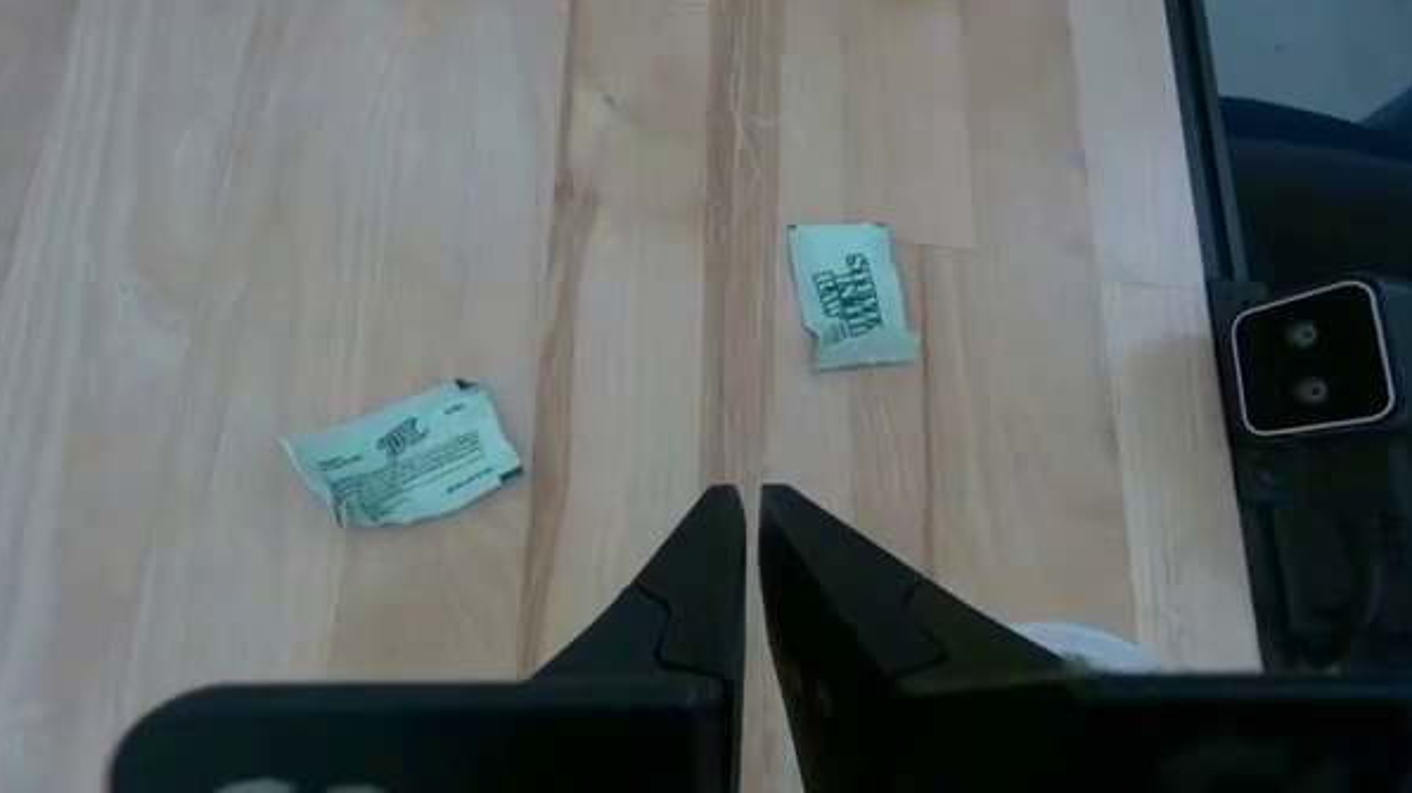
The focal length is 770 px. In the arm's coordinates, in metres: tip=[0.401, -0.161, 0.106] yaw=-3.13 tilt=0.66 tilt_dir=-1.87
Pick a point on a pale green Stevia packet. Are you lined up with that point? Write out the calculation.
Pale green Stevia packet: pixel (408, 462)
Spot straight below the gripper: (622, 550)
Error right in the image ≈ -0.059 m
Error up in the image ≈ 0.022 m
Image right, in the arm's axes = (cos(yaw), sin(yaw)) = (cos(-3.13), sin(-3.13)) = (-1.000, -0.012)
Image up, in the arm's axes = (-sin(yaw), cos(yaw)) = (0.012, -1.000)
Move = error right * image right + error up * image up = -0.059 * (-1.000, -0.012) + 0.022 * (0.012, -1.000) = (0.059, -0.021) m
Target = tip + move = (0.401, -0.161) + (0.059, -0.021) = (0.460, -0.182) m
Distance to move = sqrt(0.059^2 + (-0.021)^2) = 0.063 m
Lined up (within 0.02 m)? 0.063 >= 0.02, so no
